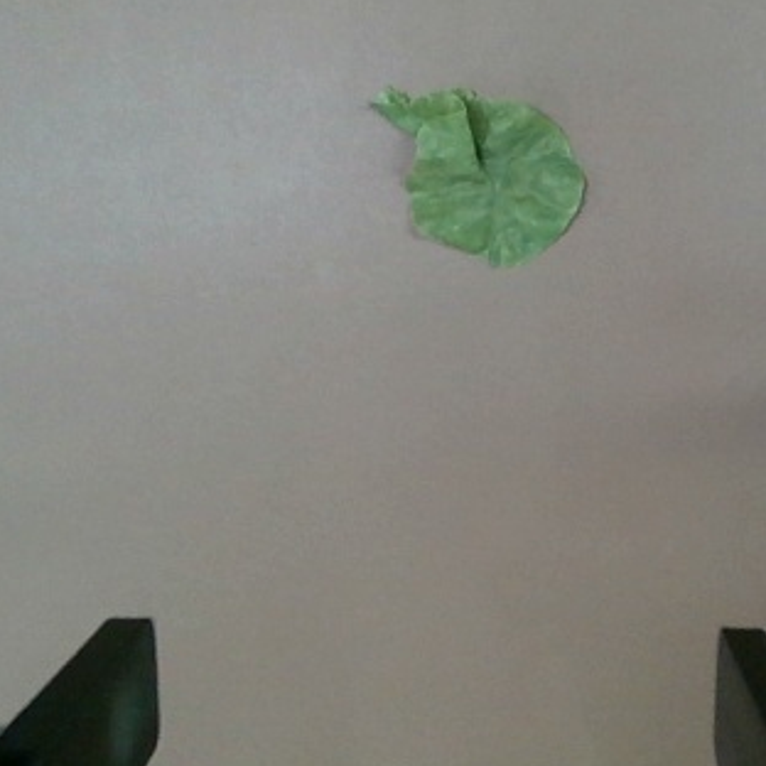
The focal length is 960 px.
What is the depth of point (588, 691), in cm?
67.2
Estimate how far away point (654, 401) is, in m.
0.65
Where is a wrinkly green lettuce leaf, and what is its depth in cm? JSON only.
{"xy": [494, 175], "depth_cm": 62.7}
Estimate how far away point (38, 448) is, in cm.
66.4
